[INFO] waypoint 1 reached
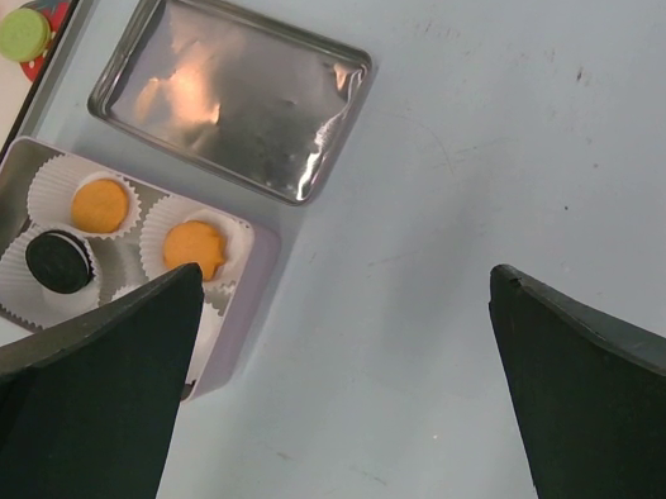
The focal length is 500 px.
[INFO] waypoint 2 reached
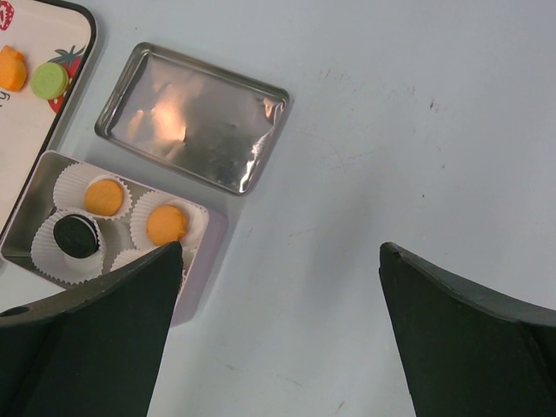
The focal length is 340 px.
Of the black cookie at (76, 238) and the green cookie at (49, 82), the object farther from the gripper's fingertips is the green cookie.
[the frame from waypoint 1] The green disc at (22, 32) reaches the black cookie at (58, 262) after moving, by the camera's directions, 6.3cm right, 17.9cm down and 5.5cm back.
